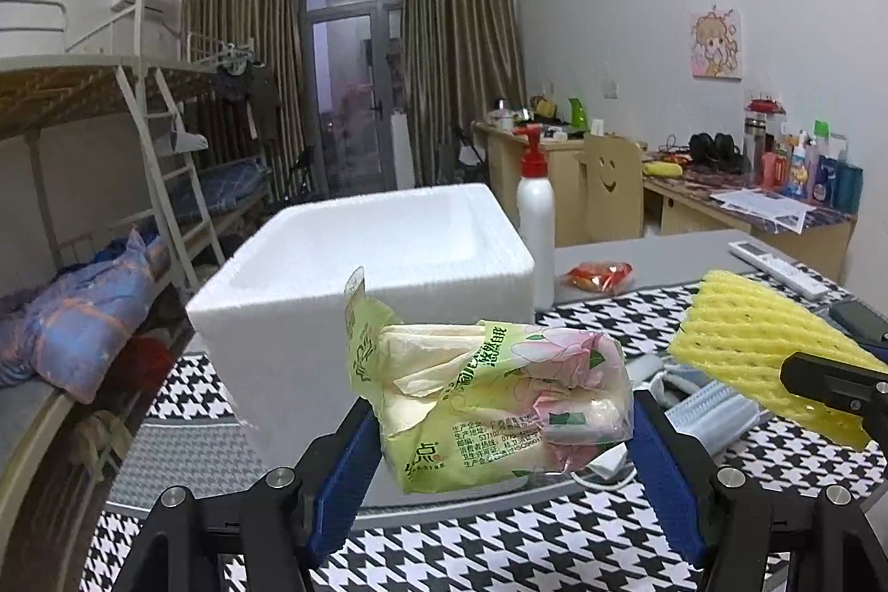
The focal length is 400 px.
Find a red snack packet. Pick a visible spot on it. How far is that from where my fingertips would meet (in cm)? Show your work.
Where the fingertips would meet: pixel (504, 396), depth ~ 13.1 cm
Red snack packet: pixel (604, 278), depth ~ 48.3 cm
Forward = object depth - fingertip depth = 48.3 - 13.1 = 35.2 cm
Right of the fingertips ~ 12.2 cm
Down from the fingertips ~ -4.9 cm
Distance = sqrt(forward**2 + right**2 + down**2) = sqrt(35.2**2 + 12.2**2 + (-4.9)**2) = 37.6 cm
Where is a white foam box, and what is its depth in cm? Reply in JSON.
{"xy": [277, 384], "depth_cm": 17.6}
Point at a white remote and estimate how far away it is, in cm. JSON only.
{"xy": [750, 252], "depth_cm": 55.7}
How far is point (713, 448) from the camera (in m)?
0.237
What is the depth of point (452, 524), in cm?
22.6
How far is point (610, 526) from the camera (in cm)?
21.8
